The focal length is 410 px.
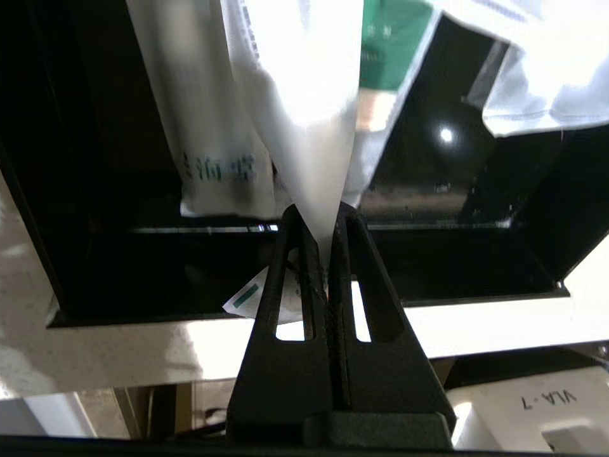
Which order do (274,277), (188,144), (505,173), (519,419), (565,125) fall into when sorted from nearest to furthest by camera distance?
(274,277)
(188,144)
(565,125)
(505,173)
(519,419)

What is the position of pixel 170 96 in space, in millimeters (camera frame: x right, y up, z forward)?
(-39, 39, 119)

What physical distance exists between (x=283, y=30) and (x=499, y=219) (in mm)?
158

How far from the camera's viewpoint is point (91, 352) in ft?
0.738

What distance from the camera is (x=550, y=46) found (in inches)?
4.82

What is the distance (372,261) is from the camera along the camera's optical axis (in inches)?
4.16

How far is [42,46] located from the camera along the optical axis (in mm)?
111

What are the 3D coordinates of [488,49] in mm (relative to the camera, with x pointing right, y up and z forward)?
(62, 61, 142)

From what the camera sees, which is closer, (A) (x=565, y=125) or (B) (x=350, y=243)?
(B) (x=350, y=243)

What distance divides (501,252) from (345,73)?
0.455ft

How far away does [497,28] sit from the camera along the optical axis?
0.373 ft

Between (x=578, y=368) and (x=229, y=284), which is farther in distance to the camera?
(x=578, y=368)

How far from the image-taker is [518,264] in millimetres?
191

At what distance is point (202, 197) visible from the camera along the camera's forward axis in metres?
0.141

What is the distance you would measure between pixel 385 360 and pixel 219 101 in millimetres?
84

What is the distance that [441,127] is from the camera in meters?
0.161

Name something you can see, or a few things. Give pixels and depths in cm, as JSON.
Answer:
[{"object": "printed white packet", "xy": [210, 127], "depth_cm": 12.3}, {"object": "drawer", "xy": [89, 254], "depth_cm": 15.3}, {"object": "long translucent white packet", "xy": [299, 127], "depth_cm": 9.6}]

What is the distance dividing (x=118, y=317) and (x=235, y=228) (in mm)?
59
